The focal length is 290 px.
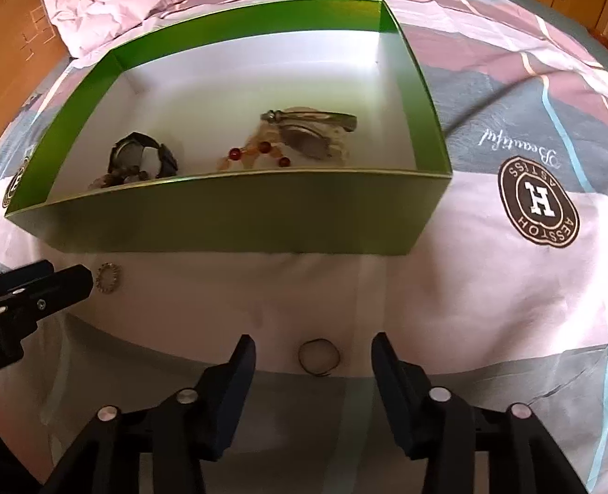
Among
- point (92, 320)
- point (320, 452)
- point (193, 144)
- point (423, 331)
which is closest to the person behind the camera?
point (320, 452)

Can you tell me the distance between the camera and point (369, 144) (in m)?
0.19

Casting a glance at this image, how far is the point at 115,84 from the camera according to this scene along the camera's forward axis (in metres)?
0.22

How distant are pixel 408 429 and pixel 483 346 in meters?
0.10

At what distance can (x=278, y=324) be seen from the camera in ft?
0.49

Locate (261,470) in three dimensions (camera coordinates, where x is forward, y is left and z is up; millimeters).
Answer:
(115, 24, -116)

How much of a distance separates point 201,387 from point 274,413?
6.7 centimetres

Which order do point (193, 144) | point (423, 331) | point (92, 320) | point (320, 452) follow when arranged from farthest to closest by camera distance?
point (193, 144) → point (92, 320) → point (423, 331) → point (320, 452)

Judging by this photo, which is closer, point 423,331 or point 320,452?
point 320,452

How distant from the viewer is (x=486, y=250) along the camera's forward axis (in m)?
0.15

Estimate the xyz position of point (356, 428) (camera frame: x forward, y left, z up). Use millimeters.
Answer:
(121, -26, -90)

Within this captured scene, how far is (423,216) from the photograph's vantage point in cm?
11.5

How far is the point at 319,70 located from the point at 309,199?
19.1 centimetres

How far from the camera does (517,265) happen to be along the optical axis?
0.15 meters

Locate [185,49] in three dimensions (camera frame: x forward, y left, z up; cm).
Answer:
(21.8, 11.9, 19.9)

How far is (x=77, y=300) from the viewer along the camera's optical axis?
11.6cm

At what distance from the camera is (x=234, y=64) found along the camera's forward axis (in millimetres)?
240

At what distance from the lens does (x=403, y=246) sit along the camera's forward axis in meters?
0.15

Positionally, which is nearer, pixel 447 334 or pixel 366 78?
pixel 447 334

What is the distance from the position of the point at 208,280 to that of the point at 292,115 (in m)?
0.11

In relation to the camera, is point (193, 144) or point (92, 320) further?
point (193, 144)

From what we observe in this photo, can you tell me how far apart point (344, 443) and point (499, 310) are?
115 mm

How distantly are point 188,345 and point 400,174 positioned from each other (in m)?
0.14
